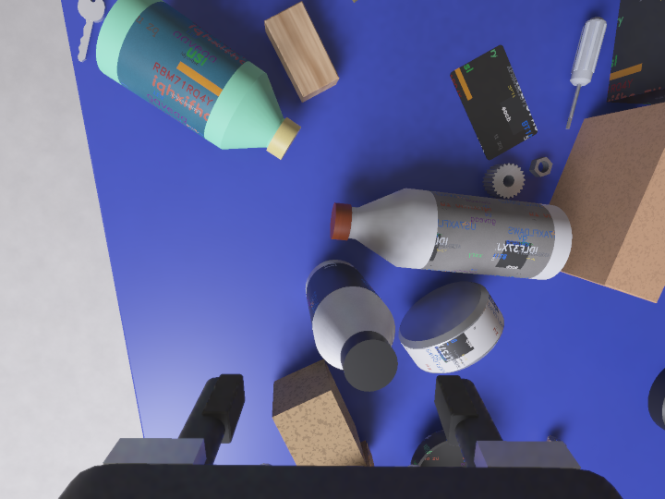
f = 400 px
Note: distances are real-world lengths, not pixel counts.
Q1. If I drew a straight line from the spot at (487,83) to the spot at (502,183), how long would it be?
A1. 90 mm.

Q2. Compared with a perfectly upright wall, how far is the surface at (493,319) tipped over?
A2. 48 deg.

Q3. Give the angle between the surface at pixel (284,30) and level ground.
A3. 0 deg.

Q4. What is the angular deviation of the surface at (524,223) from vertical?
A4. 61 deg.

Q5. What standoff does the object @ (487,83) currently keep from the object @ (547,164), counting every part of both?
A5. 20 mm.

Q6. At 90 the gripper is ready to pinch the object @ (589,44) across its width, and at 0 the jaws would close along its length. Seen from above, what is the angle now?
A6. 79 deg.

